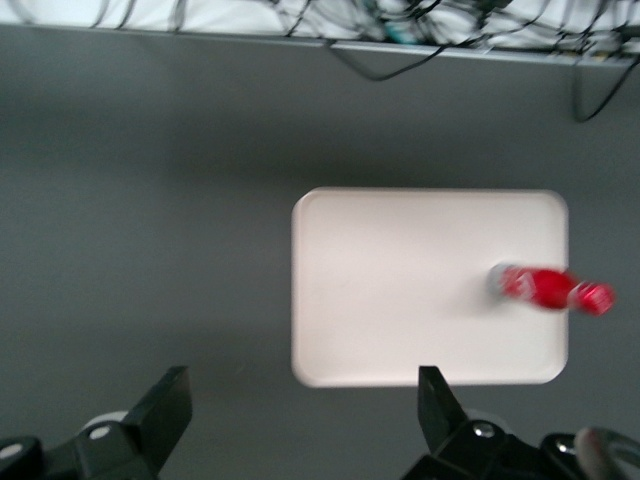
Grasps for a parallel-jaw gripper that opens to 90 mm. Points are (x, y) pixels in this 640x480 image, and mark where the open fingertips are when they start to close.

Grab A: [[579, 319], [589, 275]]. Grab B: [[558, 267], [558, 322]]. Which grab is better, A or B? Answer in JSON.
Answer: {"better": "A", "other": "slips"}

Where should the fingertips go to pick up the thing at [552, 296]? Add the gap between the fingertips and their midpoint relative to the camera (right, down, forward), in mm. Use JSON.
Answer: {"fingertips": [[574, 323], [577, 269]], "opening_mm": 57, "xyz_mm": [264, 59, 401]}

